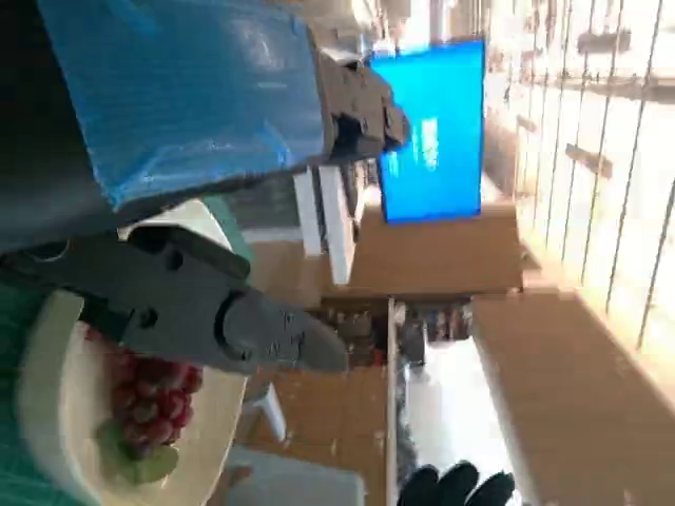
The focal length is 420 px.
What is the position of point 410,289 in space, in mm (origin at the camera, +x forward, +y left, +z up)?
(4377, -789, -355)

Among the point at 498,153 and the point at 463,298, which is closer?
the point at 463,298

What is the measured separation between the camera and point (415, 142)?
1411 millimetres

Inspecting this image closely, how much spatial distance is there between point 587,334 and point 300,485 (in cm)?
341.3

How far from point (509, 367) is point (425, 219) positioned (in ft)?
8.01

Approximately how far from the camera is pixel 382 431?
125.99 inches

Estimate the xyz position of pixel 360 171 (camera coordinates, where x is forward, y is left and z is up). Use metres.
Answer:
(1.709, -0.099, 0.349)

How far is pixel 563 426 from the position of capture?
9.407 ft

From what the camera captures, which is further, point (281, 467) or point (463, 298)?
point (463, 298)

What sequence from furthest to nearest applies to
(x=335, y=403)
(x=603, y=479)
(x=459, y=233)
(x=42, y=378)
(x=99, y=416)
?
(x=459, y=233) > (x=335, y=403) > (x=603, y=479) > (x=99, y=416) > (x=42, y=378)

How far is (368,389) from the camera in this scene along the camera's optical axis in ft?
11.84

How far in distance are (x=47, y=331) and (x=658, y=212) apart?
462.2cm

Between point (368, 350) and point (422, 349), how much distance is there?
21.24 inches

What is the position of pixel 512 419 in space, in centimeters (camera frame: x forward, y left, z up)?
(298.7, -128.0, -118.9)

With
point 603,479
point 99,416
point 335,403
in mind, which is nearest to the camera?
point 99,416

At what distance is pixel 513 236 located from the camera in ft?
14.42

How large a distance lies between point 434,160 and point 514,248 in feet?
10.92

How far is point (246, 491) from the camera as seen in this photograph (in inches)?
49.50

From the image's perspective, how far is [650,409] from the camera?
9.562 ft

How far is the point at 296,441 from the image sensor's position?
3208 mm

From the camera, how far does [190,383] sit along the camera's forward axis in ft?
1.11

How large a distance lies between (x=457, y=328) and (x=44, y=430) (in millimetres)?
4253

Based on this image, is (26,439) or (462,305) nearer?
(26,439)
